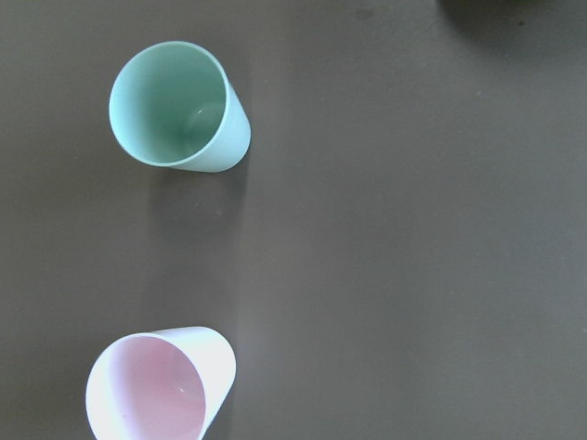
Tell me the distance from the camera to the green cup at column 176, row 107. Measure in mm. Roughly is fine.
Its depth is about 321 millimetres.
Which one is less deep in the scene, point column 332, row 98 or point column 122, row 97?
Point column 122, row 97, it seems.
Need depth of point column 345, row 222 from the camera. Measure in mm. Roughly is fine.
It's about 312 millimetres away.
How far from the green cup at column 176, row 107 is point column 122, row 97? Measure in mm. Roughly is fine.
Looks like 53 millimetres.
